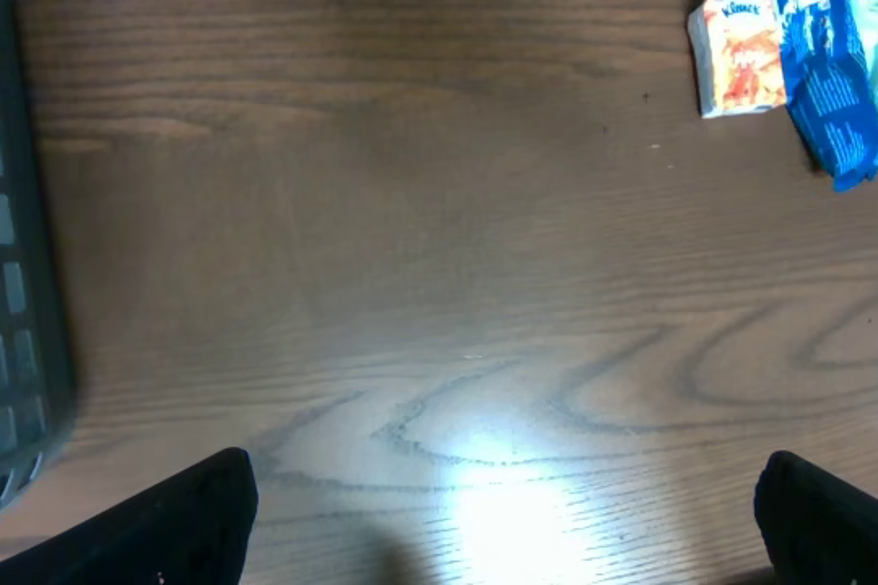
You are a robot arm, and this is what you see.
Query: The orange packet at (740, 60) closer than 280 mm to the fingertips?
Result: No.
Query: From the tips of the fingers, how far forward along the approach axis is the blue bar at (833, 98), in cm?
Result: Around 32.4 cm.
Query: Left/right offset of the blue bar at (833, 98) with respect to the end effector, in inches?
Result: Right by 9.2 in.
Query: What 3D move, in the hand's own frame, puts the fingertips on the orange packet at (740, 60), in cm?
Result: Right by 16.1 cm, then up by 5.8 cm, then forward by 31.8 cm.
